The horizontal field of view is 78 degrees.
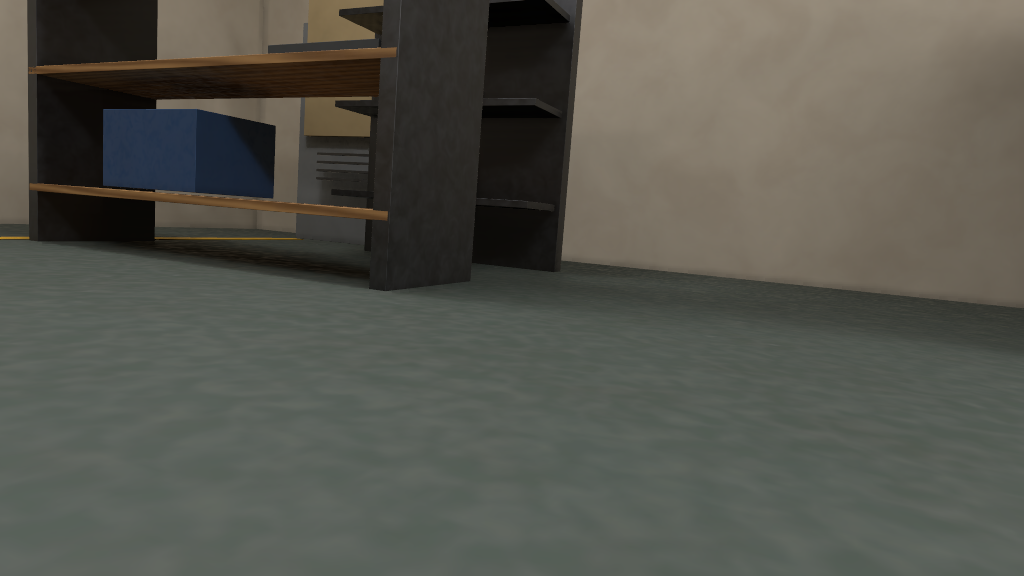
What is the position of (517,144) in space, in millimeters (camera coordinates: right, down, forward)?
(26, -674, 2985)

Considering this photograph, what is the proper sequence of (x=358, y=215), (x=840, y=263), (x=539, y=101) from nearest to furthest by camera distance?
(x=358, y=215), (x=539, y=101), (x=840, y=263)

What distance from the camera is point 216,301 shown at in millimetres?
1430

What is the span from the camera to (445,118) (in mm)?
2002

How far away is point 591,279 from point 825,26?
1.836m

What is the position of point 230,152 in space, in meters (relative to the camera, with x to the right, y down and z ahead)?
(-1.009, -0.486, 2.278)

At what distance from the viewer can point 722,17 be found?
3392 millimetres

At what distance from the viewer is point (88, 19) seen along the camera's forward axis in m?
2.612

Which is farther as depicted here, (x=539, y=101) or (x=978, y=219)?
(x=978, y=219)

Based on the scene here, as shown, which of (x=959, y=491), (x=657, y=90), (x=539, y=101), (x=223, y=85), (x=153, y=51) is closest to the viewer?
(x=959, y=491)

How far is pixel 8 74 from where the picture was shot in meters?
3.346

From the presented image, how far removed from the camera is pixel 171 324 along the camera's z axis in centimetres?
114.6

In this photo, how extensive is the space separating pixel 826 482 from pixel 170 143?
227.8cm

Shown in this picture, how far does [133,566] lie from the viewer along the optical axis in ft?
1.322

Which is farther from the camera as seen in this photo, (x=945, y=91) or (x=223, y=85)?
(x=945, y=91)

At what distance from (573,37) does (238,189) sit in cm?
156.7

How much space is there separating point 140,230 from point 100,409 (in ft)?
8.523

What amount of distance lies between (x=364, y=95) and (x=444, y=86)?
0.546 metres

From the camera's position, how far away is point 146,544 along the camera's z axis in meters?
0.429

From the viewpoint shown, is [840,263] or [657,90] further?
[657,90]

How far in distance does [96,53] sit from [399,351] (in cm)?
246.9

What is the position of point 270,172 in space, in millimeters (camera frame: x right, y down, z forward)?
(-932, -446, 2453)

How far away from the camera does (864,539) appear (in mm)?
515
